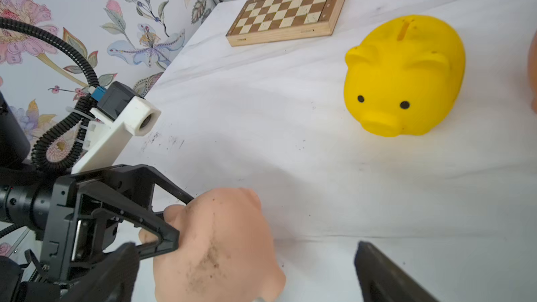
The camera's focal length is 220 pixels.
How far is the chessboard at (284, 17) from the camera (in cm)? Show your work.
Physical size ≈ 24.9 cm
Endpoints: (226, 33), (343, 2)
Size in the image = √((343 − 226)² + (33 − 2)²) = 121 px
Distance from the camera = focal length × physical size / size in the image = 220 × 24.9 / 121 = 45.3 cm
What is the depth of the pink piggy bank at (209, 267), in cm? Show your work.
Physical size ≈ 10.1 cm
Endpoints: (155, 285), (273, 247)
Size in the image = √((273 − 155)² + (285 − 247)²) = 124 px
Distance from the camera = focal length × physical size / size in the image = 220 × 10.1 / 124 = 17.9 cm
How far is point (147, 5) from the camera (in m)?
0.657
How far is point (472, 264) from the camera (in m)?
0.182
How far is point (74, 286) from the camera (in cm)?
7.0
